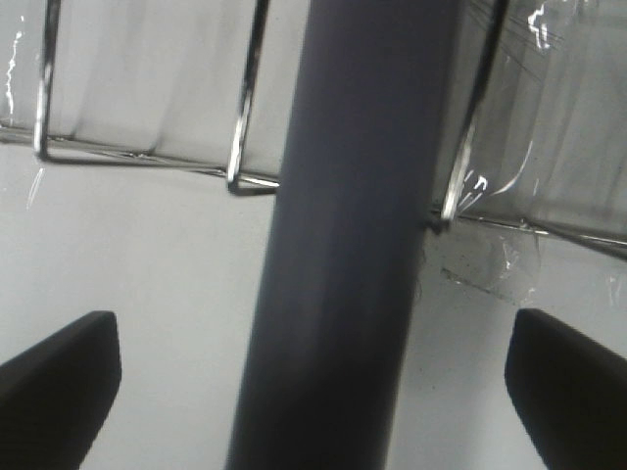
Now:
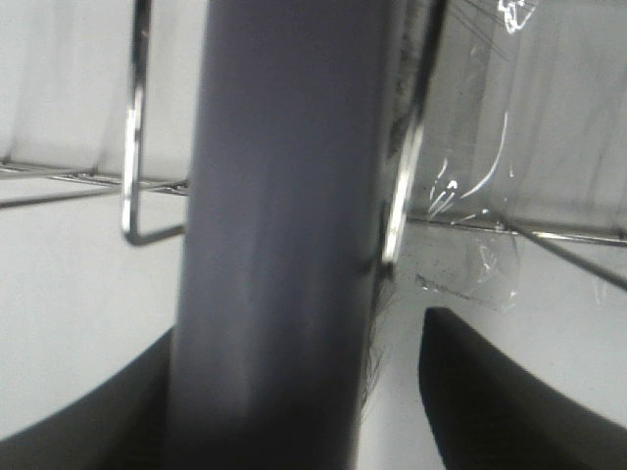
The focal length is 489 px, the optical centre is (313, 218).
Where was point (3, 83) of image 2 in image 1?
[76, 69]
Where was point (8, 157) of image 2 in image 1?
[73, 134]
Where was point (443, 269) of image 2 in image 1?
[467, 264]
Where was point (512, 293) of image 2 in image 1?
[531, 290]
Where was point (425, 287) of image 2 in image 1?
[449, 279]
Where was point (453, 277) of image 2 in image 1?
[476, 272]
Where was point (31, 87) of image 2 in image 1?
[102, 74]
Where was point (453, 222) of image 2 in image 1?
[481, 218]
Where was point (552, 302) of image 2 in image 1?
[567, 300]
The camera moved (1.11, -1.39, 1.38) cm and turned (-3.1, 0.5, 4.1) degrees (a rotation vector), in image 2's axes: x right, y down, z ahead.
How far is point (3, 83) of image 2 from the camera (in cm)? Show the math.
Same point in image 1: (76, 69)
Lens distortion: small
Without the rotation = (76, 69) rotated by (3.1, -0.5, -4.1) degrees = (55, 57)
Shift in x = 55 - 3 = 52 px
Pixels from centre = 55 - 313 = -258 px
Depth = (focal length * move right - pixels from centre * move ahead) / shift = (489 * 1.11 - (-258) * 1.38) / 52 = (542.79 - (-356.04)) / 52 = 898.83 / 52 = 17.3 cm
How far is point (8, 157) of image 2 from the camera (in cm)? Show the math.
Same point in image 1: (73, 134)
Lens distortion: small
Without the rotation = (73, 134) rotated by (3.1, -0.5, -4.1) degrees = (59, 124)
Shift in x = 59 - 8 = 51 px
Pixels from centre = 59 - 313 = -254 px
Depth = (focal length * move right - pixels from centre * move ahead) / shift = (489 * 1.11 - (-254) * 1.38) / 51 = (542.79 - (-350.52)) / 51 = 893.31 / 51 = 17.5 cm
